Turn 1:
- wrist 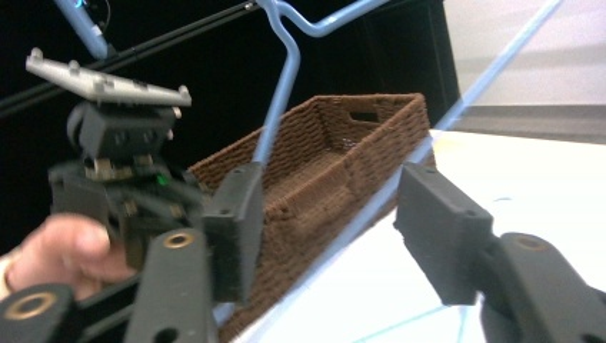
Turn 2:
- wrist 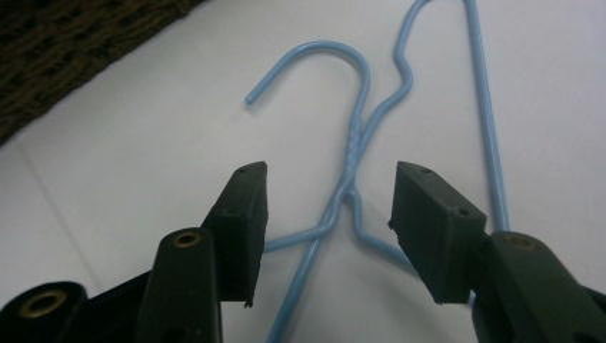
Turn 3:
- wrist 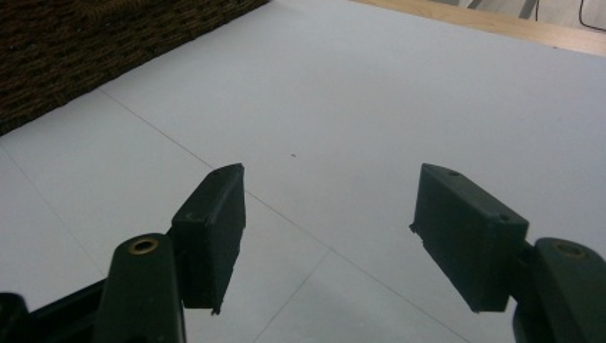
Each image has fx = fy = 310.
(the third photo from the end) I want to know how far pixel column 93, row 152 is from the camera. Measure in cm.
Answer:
17.8 centimetres
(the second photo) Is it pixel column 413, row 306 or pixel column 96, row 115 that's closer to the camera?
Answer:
pixel column 413, row 306
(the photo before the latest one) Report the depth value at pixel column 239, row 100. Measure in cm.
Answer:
16.2 centimetres
